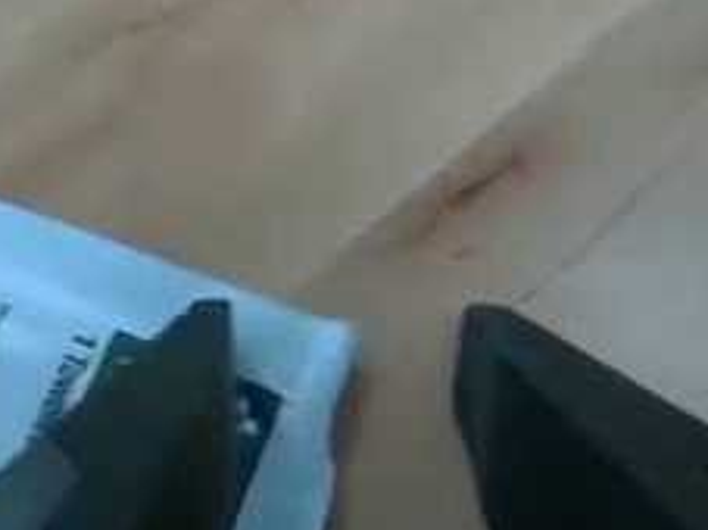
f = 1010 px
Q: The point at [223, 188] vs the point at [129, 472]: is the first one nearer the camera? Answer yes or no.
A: No
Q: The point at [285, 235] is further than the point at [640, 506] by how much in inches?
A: 1.2 in
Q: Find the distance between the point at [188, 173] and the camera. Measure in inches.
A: 4.0 in
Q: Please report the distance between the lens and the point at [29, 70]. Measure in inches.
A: 4.0 in
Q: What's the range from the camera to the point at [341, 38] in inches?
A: 4.0 in
